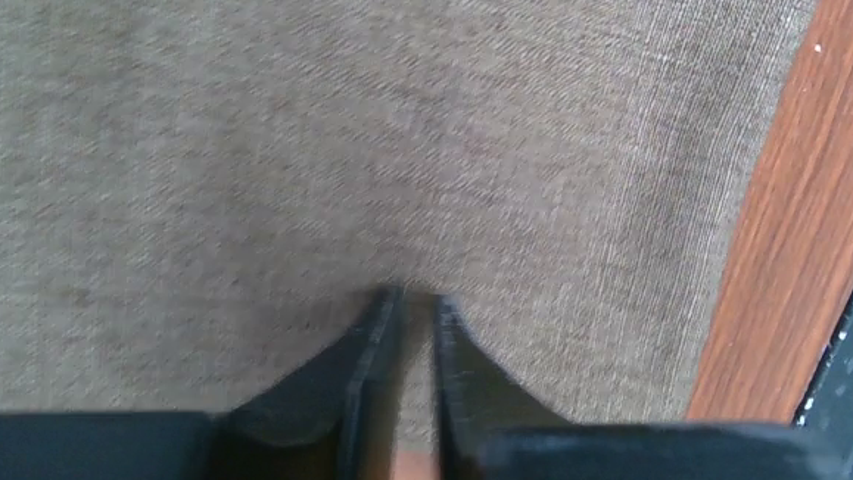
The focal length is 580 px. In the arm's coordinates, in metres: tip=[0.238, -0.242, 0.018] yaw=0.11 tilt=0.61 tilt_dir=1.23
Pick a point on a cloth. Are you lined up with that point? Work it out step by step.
Cloth: at (277, 84)
Where the gripper would land if lowered straight down: (412, 299)
Gap right in the picture ≈ -0.030 m
Gap up in the picture ≈ 0.057 m
Picture right, in the arm's axes = (cos(yaw), sin(yaw)) = (cos(0.11), sin(0.11)) = (0.994, 0.110)
Picture up, in the arm's axes = (-sin(yaw), cos(yaw)) = (-0.110, 0.994)
Move = gap right × picture right + gap up × picture up = -0.030 × (0.994, 0.110) + 0.057 × (-0.110, 0.994) = (-0.036, 0.053) m
New position = tip + move = (0.238, -0.242) + (-0.036, 0.053) = (0.202, -0.189) m
Distance to move = √((-0.036)² + 0.053²) = 0.064 m
Lined up (within 0.02 m)? 0.064 ≥ 0.02, so no
